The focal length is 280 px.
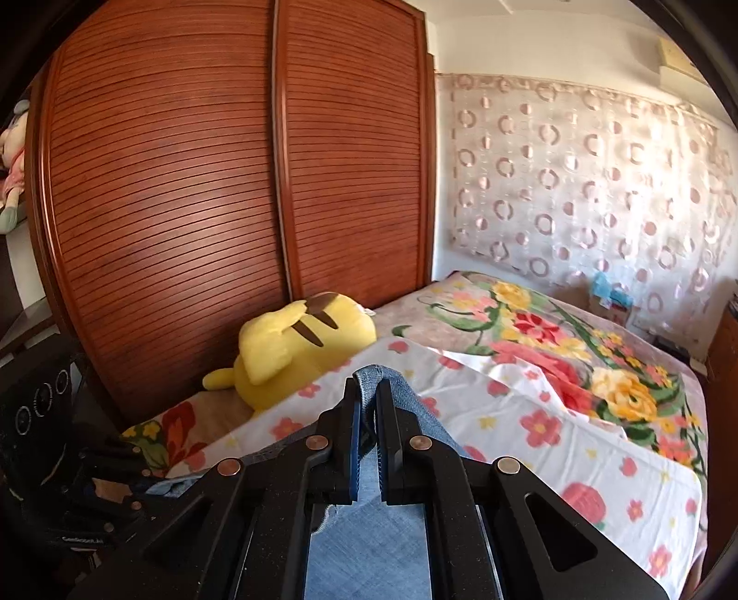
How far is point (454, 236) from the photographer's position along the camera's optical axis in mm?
2090

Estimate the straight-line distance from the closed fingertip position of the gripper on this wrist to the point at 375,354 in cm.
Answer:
33.5

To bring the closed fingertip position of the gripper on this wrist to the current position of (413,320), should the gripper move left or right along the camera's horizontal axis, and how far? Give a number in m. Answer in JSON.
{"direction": "right", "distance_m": 0.155}

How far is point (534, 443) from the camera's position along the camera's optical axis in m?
0.287

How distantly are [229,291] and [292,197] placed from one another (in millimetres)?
322

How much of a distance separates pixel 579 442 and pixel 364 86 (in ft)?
3.588

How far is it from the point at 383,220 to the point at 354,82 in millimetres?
536

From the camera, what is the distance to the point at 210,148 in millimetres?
549

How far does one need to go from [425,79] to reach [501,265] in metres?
1.392

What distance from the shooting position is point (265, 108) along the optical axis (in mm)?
598

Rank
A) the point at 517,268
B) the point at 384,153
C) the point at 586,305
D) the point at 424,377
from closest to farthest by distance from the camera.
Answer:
the point at 424,377
the point at 384,153
the point at 586,305
the point at 517,268

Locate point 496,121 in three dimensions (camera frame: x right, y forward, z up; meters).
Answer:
(0.876, 1.444, 1.290)

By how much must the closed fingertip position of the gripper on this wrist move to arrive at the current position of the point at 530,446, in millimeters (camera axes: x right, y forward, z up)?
(203, 156, -128)

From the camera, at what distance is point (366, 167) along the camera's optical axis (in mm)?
898

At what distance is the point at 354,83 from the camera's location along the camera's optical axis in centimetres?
71.5

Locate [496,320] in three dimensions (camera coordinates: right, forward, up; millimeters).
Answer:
(500, 1016, -22)

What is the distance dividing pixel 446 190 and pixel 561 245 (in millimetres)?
938

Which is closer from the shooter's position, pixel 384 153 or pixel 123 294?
pixel 123 294

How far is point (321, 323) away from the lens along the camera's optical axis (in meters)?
0.675

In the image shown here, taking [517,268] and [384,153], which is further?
[517,268]

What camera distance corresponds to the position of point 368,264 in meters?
1.072

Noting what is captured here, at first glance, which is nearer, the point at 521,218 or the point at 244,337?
the point at 244,337

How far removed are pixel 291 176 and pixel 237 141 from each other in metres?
0.191

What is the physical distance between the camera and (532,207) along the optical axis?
1.565 metres

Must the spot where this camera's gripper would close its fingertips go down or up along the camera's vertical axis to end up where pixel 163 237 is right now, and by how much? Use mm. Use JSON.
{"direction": "up", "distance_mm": 226}

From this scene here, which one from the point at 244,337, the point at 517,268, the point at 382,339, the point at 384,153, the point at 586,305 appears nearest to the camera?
the point at 382,339

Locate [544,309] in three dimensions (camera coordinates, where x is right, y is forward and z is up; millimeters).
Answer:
(782, 1075, 21)
